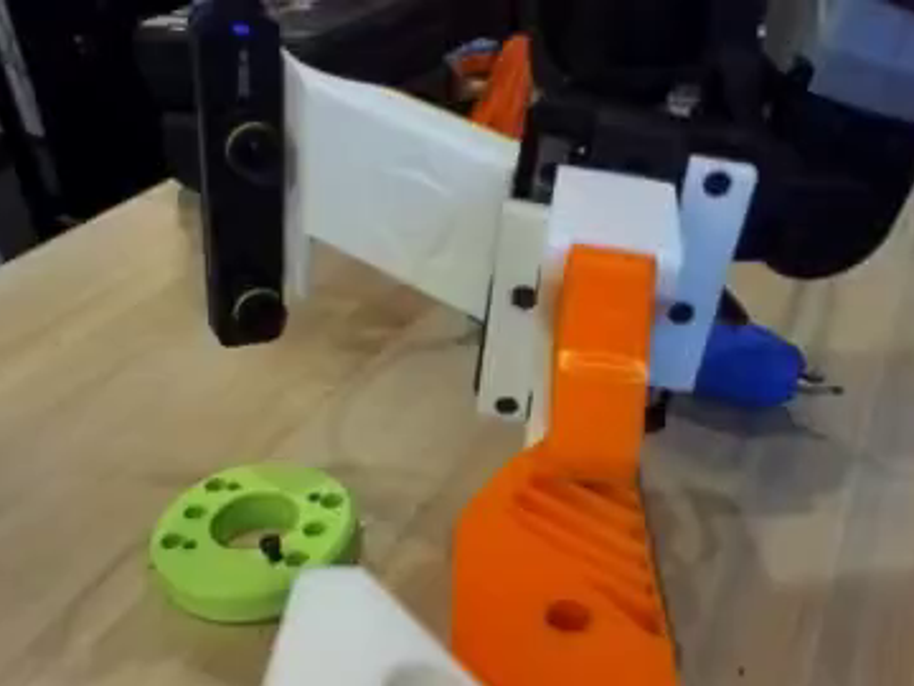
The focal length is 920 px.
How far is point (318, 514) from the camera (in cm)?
40.6
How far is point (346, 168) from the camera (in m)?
0.310
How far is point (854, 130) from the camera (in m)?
0.339
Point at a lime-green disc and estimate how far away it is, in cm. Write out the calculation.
Position in the image: (219, 572)
Endpoints: (151, 543), (359, 543)
Span in the image = 359 - 151 = 208 px
Actual span ≈ 8.7 cm
Distance from the camera = focal length × actual span / span in the image = 920 × 8.7 / 208 = 38.5 cm
